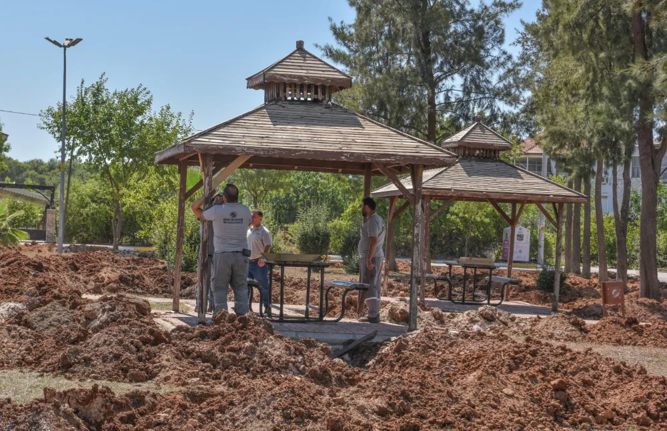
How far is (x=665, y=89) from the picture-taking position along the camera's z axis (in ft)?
48.7

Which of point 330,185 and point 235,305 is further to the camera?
point 330,185

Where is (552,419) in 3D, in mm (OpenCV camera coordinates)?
(2059, 1921, 7227)

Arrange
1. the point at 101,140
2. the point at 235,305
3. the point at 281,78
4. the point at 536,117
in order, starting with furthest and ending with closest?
the point at 101,140 > the point at 536,117 > the point at 281,78 > the point at 235,305

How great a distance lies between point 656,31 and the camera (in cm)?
1878

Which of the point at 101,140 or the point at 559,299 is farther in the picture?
the point at 101,140

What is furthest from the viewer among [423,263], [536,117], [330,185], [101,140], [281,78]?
[330,185]

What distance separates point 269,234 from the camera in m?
13.0

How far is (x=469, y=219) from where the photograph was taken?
107 feet

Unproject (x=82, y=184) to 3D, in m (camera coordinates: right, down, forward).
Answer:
(-15.59, -1.93, 47.75)

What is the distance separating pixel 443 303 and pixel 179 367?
10171 mm

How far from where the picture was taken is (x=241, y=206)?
1047 cm

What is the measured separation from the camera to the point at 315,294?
1698 cm

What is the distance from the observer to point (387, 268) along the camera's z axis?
1778 centimetres

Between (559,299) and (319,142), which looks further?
(559,299)

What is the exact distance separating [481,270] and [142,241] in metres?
21.3

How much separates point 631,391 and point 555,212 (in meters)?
10.8

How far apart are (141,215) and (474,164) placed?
49.9 feet

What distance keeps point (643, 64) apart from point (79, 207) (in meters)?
31.7

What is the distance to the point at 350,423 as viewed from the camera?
21.4 feet

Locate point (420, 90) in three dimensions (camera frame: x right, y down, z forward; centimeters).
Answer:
(279, -400, 2462)

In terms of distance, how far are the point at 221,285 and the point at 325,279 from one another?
12415mm

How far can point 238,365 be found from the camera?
8.20 meters
